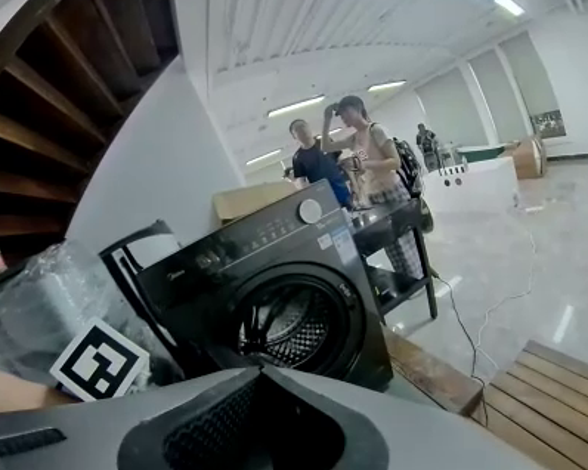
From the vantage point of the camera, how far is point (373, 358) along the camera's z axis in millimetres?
705

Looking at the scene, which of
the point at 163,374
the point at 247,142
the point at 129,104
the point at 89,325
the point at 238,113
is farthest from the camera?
the point at 247,142

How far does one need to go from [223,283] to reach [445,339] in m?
1.398

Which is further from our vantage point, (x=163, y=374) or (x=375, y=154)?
(x=375, y=154)

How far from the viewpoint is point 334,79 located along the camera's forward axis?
369.8cm

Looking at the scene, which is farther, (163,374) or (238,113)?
(238,113)

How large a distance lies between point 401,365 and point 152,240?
4.957ft

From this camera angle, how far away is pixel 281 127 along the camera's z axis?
4.680m

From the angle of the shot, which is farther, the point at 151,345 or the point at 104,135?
the point at 104,135

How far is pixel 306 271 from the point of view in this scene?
1.991 feet

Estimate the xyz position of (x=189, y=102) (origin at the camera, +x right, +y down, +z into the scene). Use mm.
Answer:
(-881, -1202, 1727)

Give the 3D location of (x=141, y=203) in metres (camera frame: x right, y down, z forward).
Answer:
(-1.234, -0.289, 1.573)

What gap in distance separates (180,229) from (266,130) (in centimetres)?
348.0

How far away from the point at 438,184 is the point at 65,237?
4489 mm

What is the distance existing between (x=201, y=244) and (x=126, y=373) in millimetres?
406

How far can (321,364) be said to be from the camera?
0.662m

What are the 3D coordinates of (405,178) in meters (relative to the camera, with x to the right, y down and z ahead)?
(0.819, -0.424, 1.586)

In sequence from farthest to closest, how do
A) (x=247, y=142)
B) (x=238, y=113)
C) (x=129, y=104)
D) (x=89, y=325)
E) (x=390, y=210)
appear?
(x=247, y=142) → (x=238, y=113) → (x=129, y=104) → (x=390, y=210) → (x=89, y=325)

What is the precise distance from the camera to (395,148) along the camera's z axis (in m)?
1.451

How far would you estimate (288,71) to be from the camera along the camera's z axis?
9.652 ft

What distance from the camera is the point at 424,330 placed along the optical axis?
1330 mm

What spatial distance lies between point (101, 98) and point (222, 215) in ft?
4.091

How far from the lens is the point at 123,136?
4.865 feet
